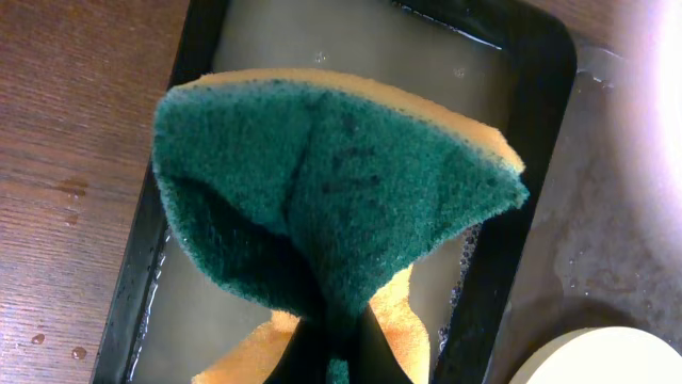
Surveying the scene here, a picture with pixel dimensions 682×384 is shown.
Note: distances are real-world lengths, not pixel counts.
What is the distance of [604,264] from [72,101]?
1.137 ft

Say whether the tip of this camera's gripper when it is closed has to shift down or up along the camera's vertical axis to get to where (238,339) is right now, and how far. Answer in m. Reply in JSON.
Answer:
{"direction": "down", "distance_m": 0.048}

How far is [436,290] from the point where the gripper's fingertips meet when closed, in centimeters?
13.8

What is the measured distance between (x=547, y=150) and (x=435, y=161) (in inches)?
5.78

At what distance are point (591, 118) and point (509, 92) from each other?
72mm

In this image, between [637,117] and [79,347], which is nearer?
[79,347]

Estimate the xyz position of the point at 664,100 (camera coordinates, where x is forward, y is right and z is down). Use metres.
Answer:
(0.249, 0.234, -0.067)

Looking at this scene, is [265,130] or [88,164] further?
[88,164]

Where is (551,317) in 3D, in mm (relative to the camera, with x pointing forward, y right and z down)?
(242, 148, 88)

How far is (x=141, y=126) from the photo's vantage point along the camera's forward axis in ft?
0.575

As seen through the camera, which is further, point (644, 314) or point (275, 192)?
point (644, 314)

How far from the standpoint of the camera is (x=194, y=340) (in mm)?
186

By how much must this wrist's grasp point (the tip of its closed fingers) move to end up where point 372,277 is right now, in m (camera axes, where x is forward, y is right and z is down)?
(-0.018, 0.008, -0.015)

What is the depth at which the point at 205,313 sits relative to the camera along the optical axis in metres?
0.186

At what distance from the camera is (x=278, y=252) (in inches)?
3.26

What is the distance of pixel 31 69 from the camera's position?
0.534 feet

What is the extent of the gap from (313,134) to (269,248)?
0.030m

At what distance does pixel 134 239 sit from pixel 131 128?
6.2cm

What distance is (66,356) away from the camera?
0.578 ft

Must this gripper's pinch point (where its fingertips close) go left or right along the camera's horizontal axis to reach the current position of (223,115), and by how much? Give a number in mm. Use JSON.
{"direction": "left", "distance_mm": 23}

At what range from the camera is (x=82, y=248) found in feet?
0.569

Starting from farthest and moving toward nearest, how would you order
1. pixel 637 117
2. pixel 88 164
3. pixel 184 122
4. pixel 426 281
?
1. pixel 637 117
2. pixel 426 281
3. pixel 88 164
4. pixel 184 122

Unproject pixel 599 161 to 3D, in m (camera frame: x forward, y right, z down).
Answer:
(0.241, 0.181, -0.022)

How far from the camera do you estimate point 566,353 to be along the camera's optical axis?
0.785 ft

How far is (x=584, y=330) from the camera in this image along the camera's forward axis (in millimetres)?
247

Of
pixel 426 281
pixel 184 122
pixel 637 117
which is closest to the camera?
pixel 184 122

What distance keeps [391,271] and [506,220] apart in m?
0.149
